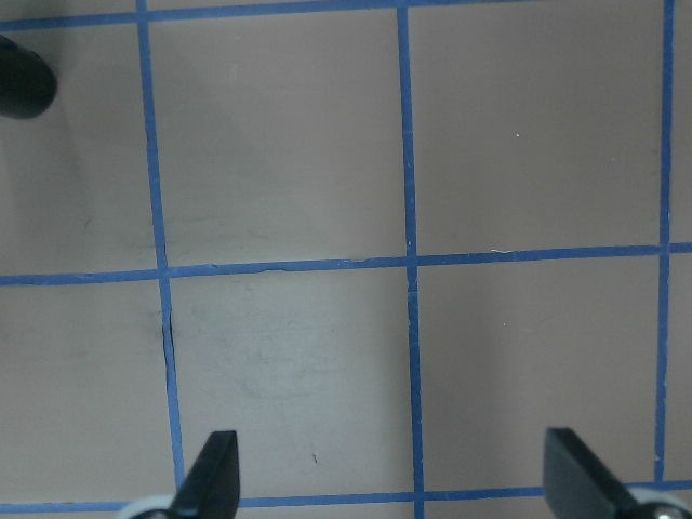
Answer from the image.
The camera sees the spot at (588, 300) at a depth of 0.483 m.
The spot at (351, 216) appears at a camera distance of 0.479 m.
The range from the camera to the spot at (188, 137) is 0.474 m.
The spot at (278, 428) appears at a camera distance of 0.501 m.
The image puts the spot at (198, 48) at a depth of 0.466 m.
The spot at (165, 150) lies at a distance from the spot at (176, 107) of about 0.042 m.
